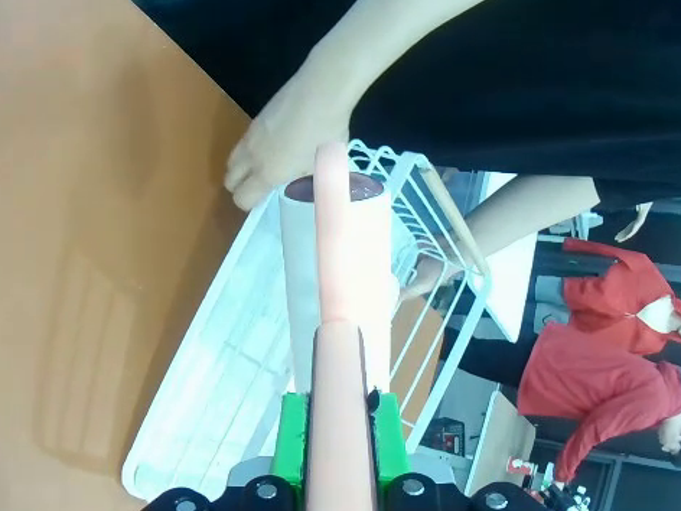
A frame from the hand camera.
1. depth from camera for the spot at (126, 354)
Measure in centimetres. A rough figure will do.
Approx. 46 centimetres.
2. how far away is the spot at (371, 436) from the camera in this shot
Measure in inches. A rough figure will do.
Approx. 5 inches.
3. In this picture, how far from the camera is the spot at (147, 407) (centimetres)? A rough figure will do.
Approx. 48 centimetres.
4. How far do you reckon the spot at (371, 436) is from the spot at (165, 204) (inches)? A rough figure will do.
Approx. 16 inches.
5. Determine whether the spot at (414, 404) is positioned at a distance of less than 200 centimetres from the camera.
Yes.
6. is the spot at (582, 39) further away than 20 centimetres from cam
Yes.
